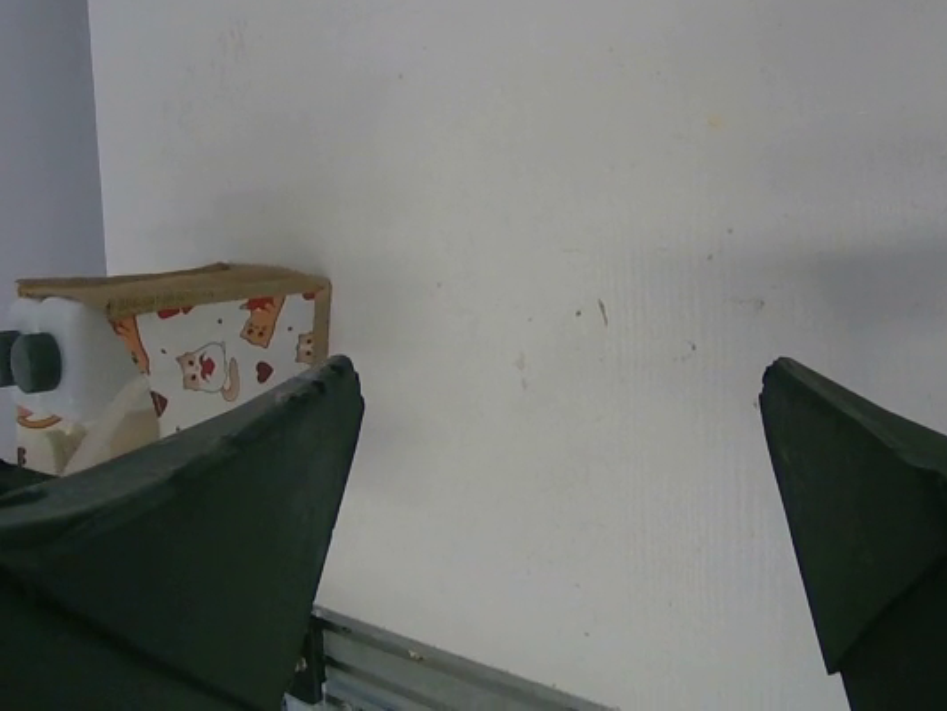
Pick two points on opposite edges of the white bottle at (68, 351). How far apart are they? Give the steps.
True size ≈ 7.0 cm
Edges: (54, 415), (80, 302)
Size in the image = √((80 - 54)² + (415 - 302)²) = 116 px
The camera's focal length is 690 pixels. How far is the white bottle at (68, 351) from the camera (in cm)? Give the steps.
Distance = focal length × true size / size in the image = 690 × 7.0 / 116 = 41.6 cm
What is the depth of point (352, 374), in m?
0.146
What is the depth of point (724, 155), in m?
0.345
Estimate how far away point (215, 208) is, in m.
0.602
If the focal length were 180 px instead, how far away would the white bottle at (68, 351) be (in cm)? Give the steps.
Distance = focal length × true size / size in the image = 180 × 7.0 / 116 = 10.9 cm
